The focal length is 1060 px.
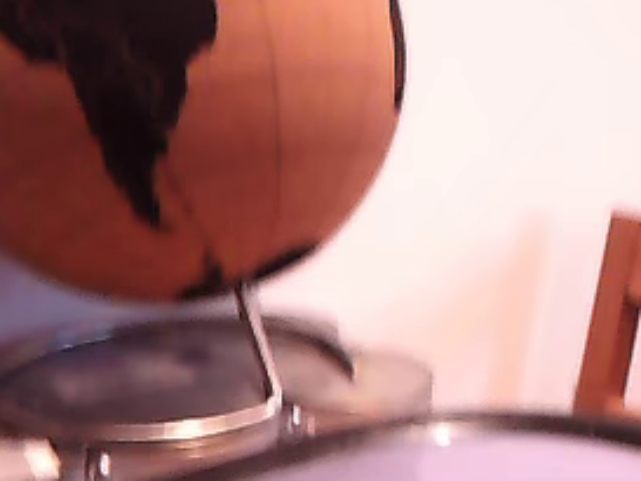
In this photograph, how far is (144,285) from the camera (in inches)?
20.91

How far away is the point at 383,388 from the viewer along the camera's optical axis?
55.2 centimetres

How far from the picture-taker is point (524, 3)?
0.843 metres

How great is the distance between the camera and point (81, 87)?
0.459 m

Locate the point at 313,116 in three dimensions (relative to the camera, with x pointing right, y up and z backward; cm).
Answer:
(-0.3, 5.6, -48.7)

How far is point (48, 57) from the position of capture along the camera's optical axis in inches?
17.98

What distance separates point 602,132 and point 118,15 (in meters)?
0.556

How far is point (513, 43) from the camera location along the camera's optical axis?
84.6 centimetres

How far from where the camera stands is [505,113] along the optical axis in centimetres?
85.9

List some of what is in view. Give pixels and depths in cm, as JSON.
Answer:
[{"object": "globe", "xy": [144, 26], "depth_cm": 44.9}]

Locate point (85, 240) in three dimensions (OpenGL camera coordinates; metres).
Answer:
(-0.108, -0.001, -0.508)

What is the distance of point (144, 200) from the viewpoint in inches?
19.25
